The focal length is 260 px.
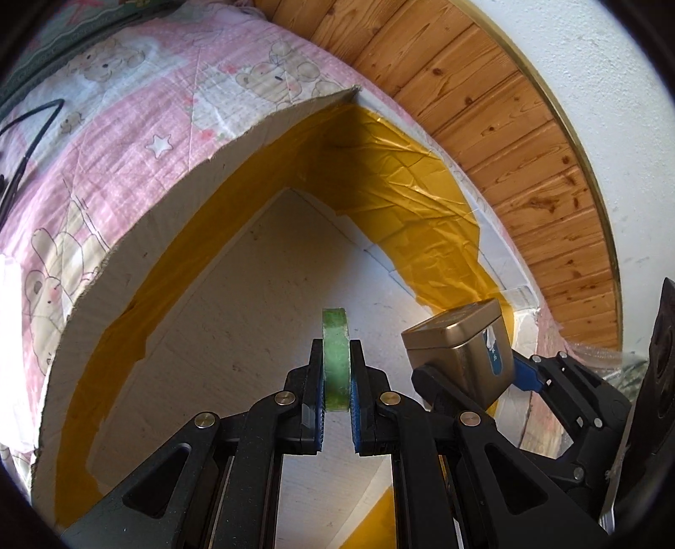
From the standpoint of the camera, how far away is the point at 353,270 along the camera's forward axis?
22.8 centimetres

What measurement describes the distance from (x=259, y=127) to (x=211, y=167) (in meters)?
0.025

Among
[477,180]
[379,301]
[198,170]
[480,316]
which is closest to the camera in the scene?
[198,170]

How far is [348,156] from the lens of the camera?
16.3 cm

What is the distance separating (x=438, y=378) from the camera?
0.114 meters

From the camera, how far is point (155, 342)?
0.441ft

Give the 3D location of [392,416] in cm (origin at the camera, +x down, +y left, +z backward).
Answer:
(4.1, -1.8, -7.0)

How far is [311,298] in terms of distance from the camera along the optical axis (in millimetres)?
203

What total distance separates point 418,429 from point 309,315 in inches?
5.72

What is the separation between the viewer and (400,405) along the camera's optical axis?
0.073 m

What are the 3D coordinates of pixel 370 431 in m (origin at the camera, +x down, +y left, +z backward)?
(0.044, -0.011, -0.066)

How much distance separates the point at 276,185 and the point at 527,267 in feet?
1.810

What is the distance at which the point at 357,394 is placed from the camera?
79 mm

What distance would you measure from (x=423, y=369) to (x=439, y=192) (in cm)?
10.9

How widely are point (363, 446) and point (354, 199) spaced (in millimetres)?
169

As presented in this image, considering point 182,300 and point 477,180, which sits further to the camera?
point 477,180

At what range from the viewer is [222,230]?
0.454 ft

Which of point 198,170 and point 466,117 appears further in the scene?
point 466,117

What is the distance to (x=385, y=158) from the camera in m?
0.151

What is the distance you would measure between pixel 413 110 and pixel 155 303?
436mm

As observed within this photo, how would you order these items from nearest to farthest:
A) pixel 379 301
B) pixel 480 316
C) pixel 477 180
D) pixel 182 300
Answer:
pixel 480 316
pixel 182 300
pixel 379 301
pixel 477 180

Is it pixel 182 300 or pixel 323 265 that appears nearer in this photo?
pixel 182 300

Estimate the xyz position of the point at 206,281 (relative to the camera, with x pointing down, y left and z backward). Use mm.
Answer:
(1, 89, -166)
